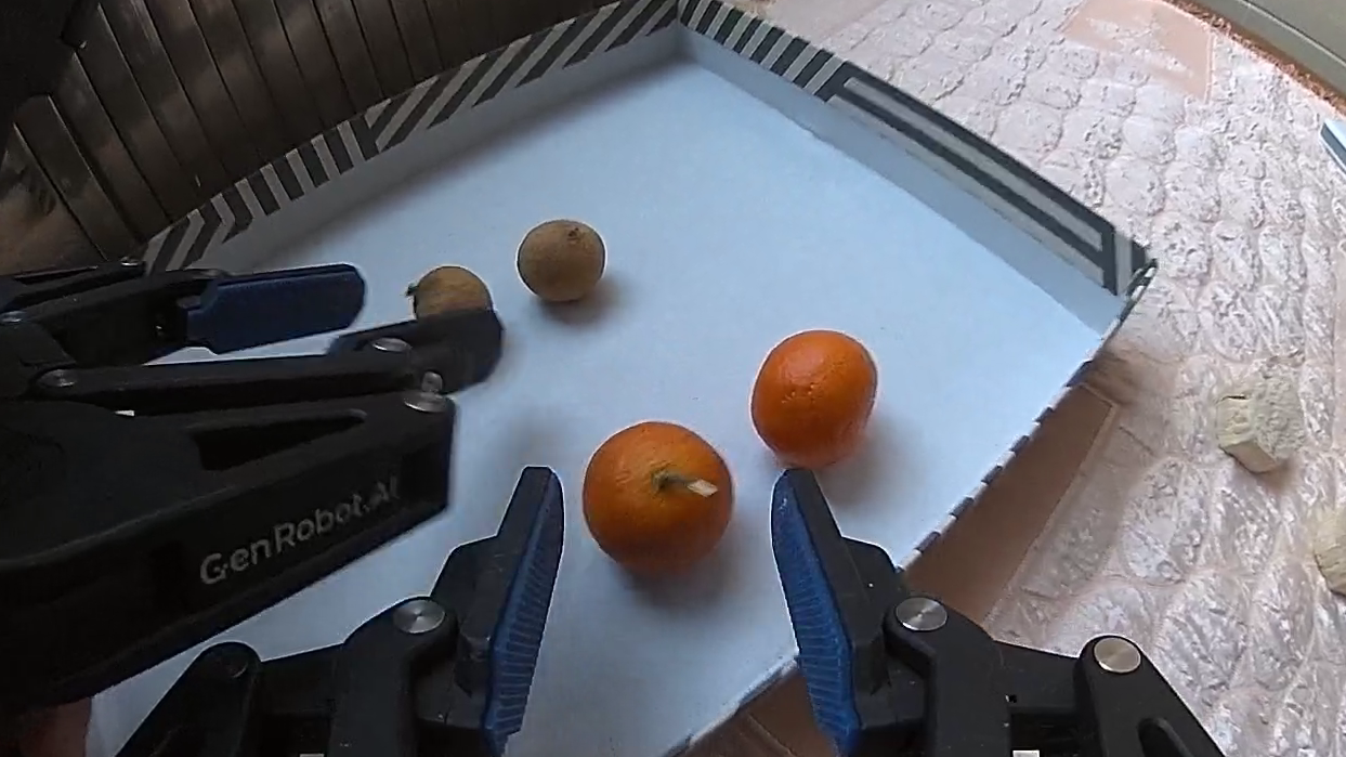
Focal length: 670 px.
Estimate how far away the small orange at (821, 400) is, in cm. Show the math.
Real size ≈ 2.7 cm
Edge pixels: (756, 379), (868, 416)
Size in pixels = sqrt((868 - 756)^2 + (416 - 379)^2) = 118 px
Distance from the camera = focal length * real size / size in pixels = 670 * 2.7 / 118 = 15.3 cm
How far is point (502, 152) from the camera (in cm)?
25.1
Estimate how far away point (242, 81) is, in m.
0.29
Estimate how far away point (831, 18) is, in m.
0.32
